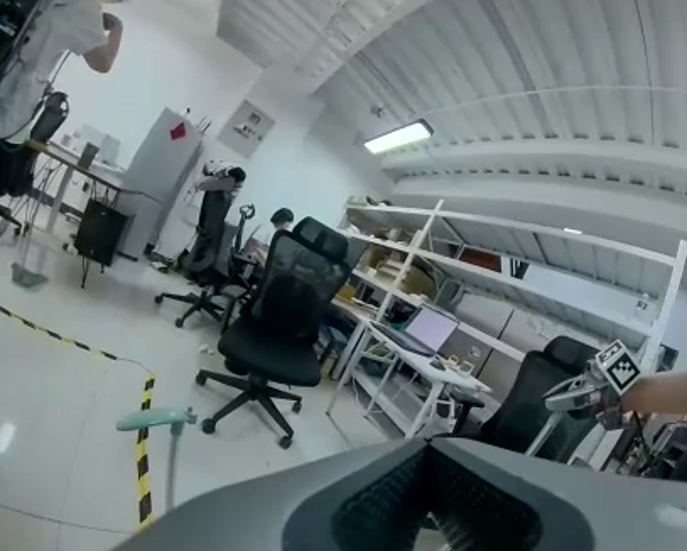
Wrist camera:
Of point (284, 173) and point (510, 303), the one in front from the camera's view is point (510, 303).
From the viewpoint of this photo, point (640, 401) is 0.2m away.
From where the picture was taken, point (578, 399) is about 0.3m away.
